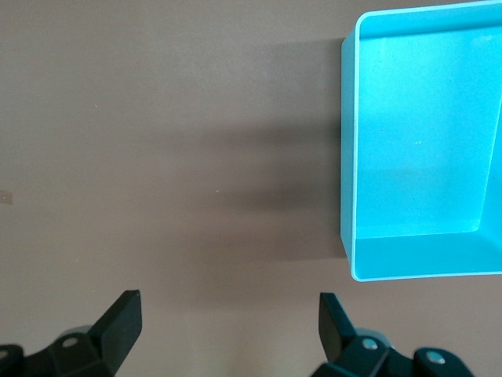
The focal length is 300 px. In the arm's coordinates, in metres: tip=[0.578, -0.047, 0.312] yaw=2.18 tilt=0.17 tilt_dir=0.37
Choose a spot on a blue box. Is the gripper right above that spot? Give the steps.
Blue box: pixel (422, 67)
Going straight down, the gripper lands at: (251, 171)
Gap right in the image ~ 0.236 m
Gap up in the image ~ 0.145 m
Image right, in the arm's axes = (cos(yaw), sin(yaw)) = (cos(2.18), sin(2.18)) = (-0.572, 0.820)
Image up, in the arm's axes = (-sin(yaw), cos(yaw)) = (-0.820, -0.572)
Move = gap right * image right + gap up * image up = 0.236 * (-0.572, 0.820) + 0.145 * (-0.820, -0.572) = (-0.254, 0.111) m
New position = tip + move = (0.578, -0.047) + (-0.254, 0.111) = (0.324, 0.064) m
Length of the move = sqrt((-0.254)**2 + 0.111**2) = 0.277 m
Lined up (within 0.02 m)? 0.277 >= 0.02, so no
